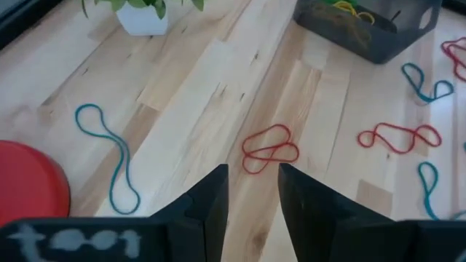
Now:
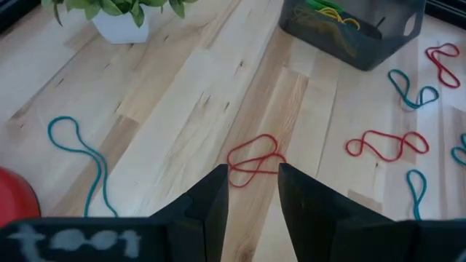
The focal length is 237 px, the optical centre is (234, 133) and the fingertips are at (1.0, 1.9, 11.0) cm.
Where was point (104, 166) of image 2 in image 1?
[126, 151]
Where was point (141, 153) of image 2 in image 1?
[161, 140]
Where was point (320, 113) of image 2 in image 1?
[332, 105]
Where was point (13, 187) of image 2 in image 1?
[47, 168]
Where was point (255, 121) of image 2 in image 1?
[269, 111]
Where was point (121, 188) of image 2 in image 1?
[142, 172]
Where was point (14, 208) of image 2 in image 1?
[49, 191]
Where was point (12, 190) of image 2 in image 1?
[47, 173]
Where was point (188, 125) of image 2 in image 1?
[205, 114]
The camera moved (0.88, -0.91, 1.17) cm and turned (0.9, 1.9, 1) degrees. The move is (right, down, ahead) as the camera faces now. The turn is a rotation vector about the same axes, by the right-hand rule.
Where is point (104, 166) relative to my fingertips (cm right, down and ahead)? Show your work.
In image 1: (126, 151)
Lens distortion: small
With the camera's turn undone = (126, 151) rotated by (-0.9, -1.9, -1) degrees = (117, 157)
Parallax in x = 117 - 104 = 13 px
Pixels from centre = 117 - 234 = -117 px
Depth = (focal length * move right - pixels from centre * move ahead) / parallax = (237 * 0.88 - (-117) * 1.17) / 13 = (208.56 - (-136.89)) / 13 = 345.45 / 13 = 26.6 cm
Right of the camera ≈ -14.8 cm
Down from the camera ≈ 3.8 cm
From the fingertips = (right, down, depth) - fingertips = (-14.8, 3.8, 26.6) - (1.0, 1.9, 11.0) = (-15.8, 1.9, 15.6) cm
Would the fingertips close on that exact spot? no
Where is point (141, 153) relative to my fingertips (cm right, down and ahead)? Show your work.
In image 1: (161, 140)
Lens distortion: small
With the camera's turn undone = (161, 140) rotated by (-0.9, -1.9, -1) degrees = (152, 145)
Parallax in x = 152 - 141 = 11 px
Pixels from centre = 152 - 234 = -82 px
Depth = (focal length * move right - pixels from centre * move ahead) / parallax = (237 * 0.88 - (-82) * 1.17) / 11 = (208.56 - (-95.94)) / 11 = 304.5 / 11 = 27.7 cm
Right of the camera = (x - centre x) * depth / focal length = (141 - 234) * 27.7 / 237 = -10.9 cm
Down from the camera = (y - centre y) * depth / focal length = (153 - 133) * 27.7 / 237 = 2.3 cm
From the fingertips = (right, down, depth) - fingertips = (-10.9, 2.3, 27.7) - (1.0, 1.9, 11.0) = (-11.9, 0.4, 16.7) cm
Would the fingertips close on that exact spot? no
